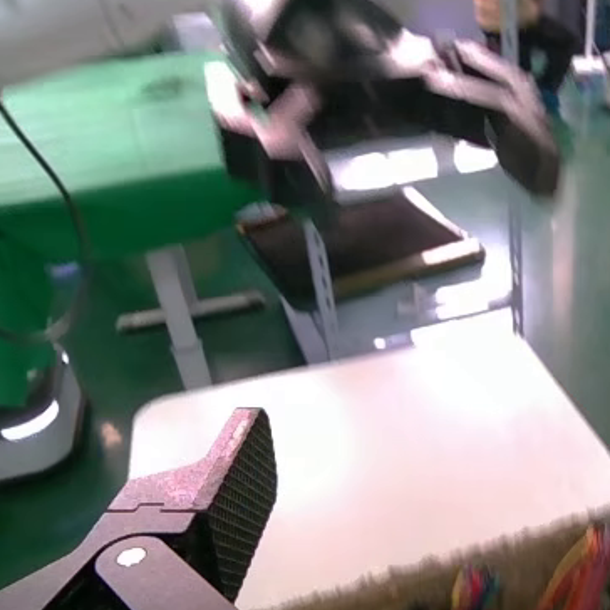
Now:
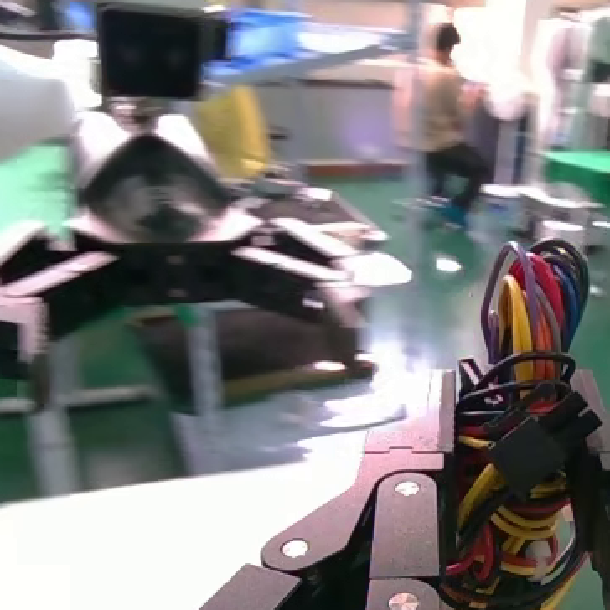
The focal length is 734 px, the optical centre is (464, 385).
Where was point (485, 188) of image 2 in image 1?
[573, 62]
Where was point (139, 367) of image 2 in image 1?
[251, 274]
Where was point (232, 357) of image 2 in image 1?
[337, 257]
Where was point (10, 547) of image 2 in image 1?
[176, 435]
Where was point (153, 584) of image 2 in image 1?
[307, 462]
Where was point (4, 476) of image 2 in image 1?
[139, 384]
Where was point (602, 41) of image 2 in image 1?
out of view
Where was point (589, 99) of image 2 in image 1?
out of view
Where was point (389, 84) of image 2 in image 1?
out of view
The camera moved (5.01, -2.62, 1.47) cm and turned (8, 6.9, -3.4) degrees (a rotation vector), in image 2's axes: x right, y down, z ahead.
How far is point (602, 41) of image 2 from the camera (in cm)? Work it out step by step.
Same point in image 1: out of view, so can't triangulate
Depth by eye ≈ 369.9 cm
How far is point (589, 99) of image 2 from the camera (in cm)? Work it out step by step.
Same point in image 1: out of view, so can't triangulate
Depth by eye ≈ 384.1 cm
